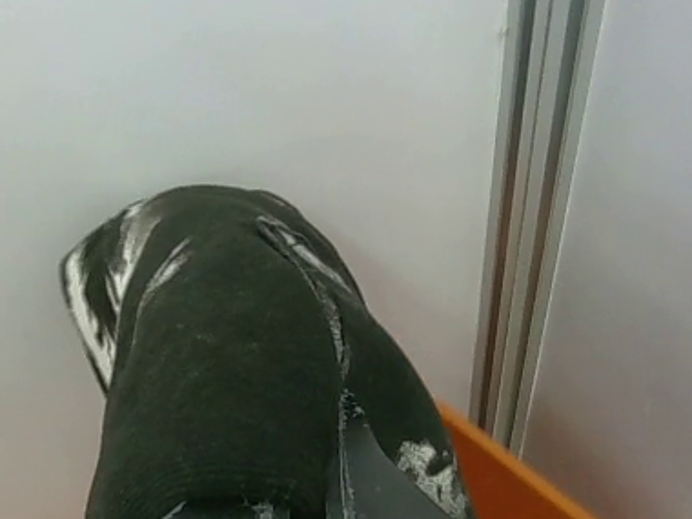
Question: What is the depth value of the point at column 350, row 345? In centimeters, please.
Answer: approx. 14.4 cm

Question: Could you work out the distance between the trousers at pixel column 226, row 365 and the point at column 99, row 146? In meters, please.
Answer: approx. 0.210 m

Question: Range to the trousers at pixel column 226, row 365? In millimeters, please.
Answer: approx. 114 mm

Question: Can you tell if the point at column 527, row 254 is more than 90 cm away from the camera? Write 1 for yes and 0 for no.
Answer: 0

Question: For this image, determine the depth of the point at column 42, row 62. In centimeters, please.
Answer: approx. 26.9 cm

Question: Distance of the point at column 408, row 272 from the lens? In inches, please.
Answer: approx. 16.3 in

